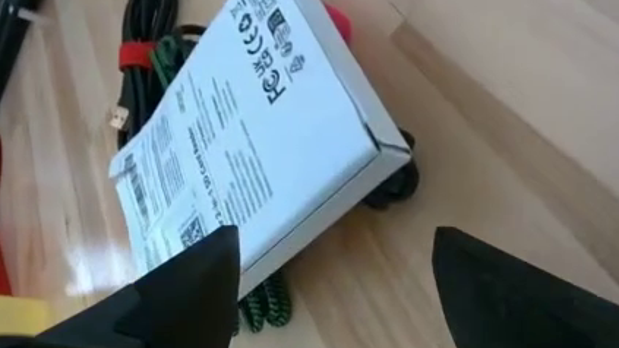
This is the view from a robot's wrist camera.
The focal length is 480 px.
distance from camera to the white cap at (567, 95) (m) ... no white cap in view
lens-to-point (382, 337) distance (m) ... 0.16
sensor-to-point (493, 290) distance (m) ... 0.08
